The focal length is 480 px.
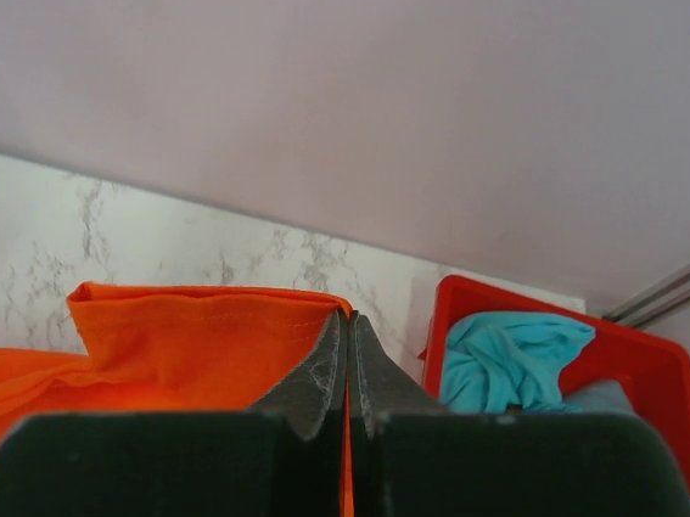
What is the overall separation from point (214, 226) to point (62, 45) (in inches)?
8.93

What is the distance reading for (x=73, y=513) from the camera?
3.0cm

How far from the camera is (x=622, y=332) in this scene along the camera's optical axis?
50.8cm

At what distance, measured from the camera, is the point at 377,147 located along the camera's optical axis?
45.2 cm

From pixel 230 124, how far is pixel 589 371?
47.9cm

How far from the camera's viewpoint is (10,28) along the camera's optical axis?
40.8cm

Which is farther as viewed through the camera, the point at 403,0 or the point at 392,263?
the point at 392,263

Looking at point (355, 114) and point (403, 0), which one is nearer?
point (403, 0)

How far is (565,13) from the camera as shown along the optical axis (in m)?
0.319

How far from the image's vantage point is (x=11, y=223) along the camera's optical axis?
509mm

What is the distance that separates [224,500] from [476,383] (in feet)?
1.488

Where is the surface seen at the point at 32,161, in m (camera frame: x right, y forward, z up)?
(-0.364, 0.556, 0.113)

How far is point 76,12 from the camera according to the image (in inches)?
15.09

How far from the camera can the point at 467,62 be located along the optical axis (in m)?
0.362

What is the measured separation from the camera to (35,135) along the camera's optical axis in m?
0.518

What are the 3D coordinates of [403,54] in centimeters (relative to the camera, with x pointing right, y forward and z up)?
(4.5, 36.6, 15.8)

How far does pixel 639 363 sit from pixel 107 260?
1.968 feet

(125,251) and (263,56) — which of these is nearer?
(263,56)

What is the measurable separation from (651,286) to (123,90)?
619 mm

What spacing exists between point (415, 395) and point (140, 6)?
399 mm

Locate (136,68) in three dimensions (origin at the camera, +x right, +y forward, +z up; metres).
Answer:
(-0.183, 0.421, 0.167)

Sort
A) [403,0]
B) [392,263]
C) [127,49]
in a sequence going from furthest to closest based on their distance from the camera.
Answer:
1. [392,263]
2. [127,49]
3. [403,0]

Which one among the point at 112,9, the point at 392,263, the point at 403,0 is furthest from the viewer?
the point at 392,263
